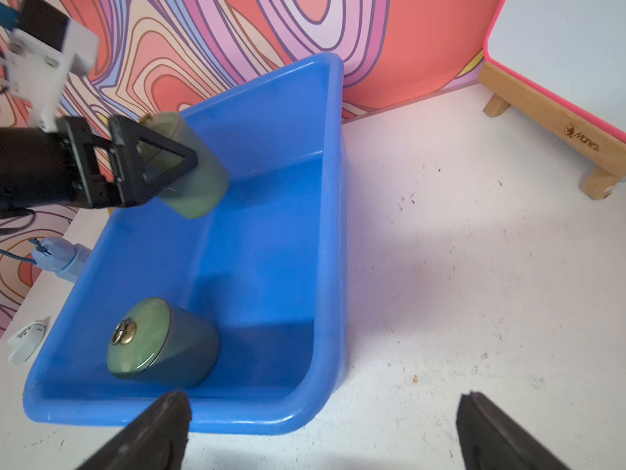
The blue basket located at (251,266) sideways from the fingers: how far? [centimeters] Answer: left by 11.3
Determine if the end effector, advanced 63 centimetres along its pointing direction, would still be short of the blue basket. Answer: Nope
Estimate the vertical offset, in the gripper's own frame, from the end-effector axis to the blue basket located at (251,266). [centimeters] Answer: down by 11.1
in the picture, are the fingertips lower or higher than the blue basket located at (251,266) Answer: Lower
